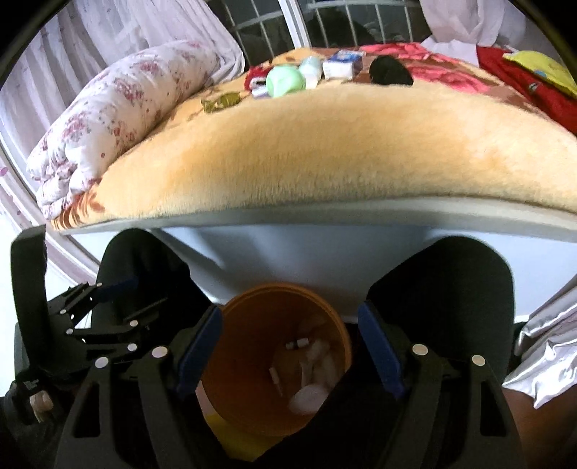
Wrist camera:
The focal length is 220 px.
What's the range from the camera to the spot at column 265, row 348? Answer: 494 mm.
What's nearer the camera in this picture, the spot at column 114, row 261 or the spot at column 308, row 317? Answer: The spot at column 114, row 261.
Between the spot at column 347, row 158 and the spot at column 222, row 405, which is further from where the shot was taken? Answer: The spot at column 222, row 405.
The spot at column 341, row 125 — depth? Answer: 131 mm.
